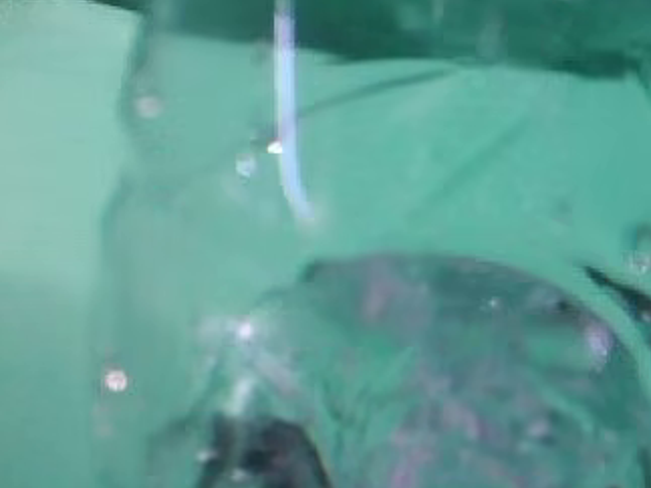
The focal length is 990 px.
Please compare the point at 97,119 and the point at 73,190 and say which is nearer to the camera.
point at 73,190
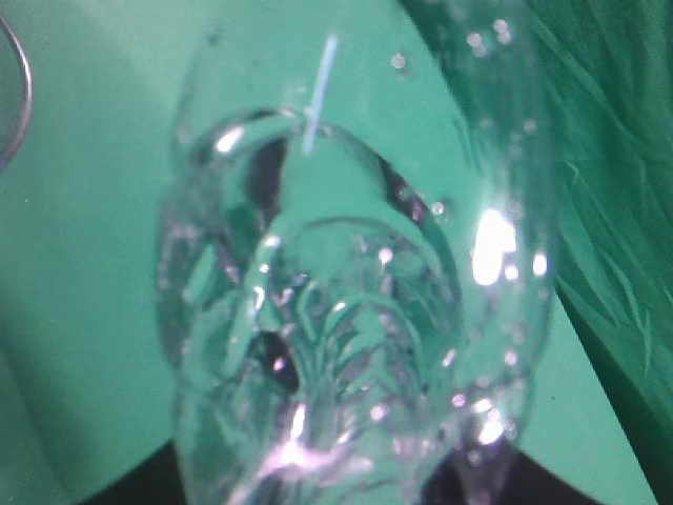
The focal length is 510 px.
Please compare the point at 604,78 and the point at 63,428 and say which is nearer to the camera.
point at 63,428
